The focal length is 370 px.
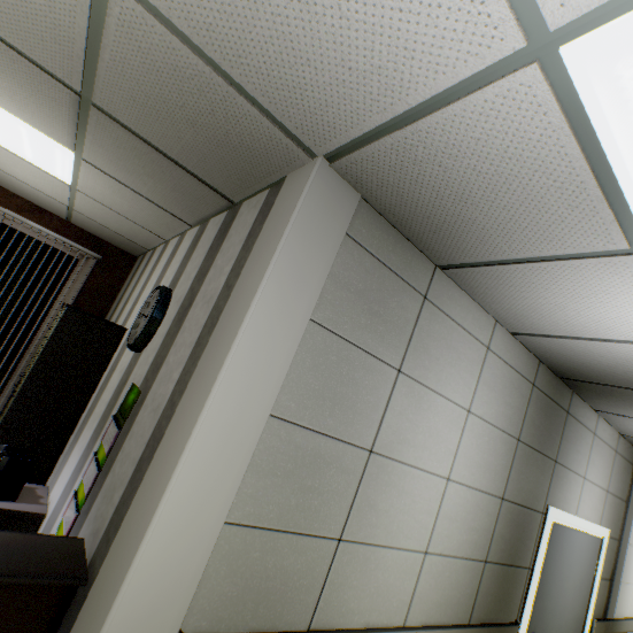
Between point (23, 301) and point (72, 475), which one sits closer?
point (72, 475)

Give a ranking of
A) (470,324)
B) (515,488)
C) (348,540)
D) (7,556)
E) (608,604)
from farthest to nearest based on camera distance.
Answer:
(608,604), (515,488), (470,324), (348,540), (7,556)

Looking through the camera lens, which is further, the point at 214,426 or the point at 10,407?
the point at 10,407

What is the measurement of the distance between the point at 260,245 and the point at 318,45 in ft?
2.82

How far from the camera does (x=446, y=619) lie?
254 cm

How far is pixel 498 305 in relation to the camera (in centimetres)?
246

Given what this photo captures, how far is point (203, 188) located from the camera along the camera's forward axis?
8.41 ft

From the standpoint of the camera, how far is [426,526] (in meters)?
2.37

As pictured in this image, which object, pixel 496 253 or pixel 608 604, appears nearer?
pixel 496 253

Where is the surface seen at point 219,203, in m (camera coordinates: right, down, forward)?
(-0.70, -0.82, 2.69)

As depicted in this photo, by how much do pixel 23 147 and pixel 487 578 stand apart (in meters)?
5.23

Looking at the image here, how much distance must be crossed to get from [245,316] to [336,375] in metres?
0.60

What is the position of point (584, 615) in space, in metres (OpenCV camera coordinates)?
(3.00, 3.35, 4.03)

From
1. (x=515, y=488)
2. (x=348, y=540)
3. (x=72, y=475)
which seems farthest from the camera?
(x=515, y=488)

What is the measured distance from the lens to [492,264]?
2042 millimetres

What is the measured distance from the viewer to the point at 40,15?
1.60 meters

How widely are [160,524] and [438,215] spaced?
1.80m

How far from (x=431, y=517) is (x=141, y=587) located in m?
1.78

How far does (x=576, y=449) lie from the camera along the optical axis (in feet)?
12.2

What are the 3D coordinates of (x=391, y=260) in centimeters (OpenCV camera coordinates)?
(42, -32, 209)

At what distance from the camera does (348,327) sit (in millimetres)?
1929

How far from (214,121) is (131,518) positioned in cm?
184

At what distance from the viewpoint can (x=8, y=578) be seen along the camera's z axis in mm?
1384
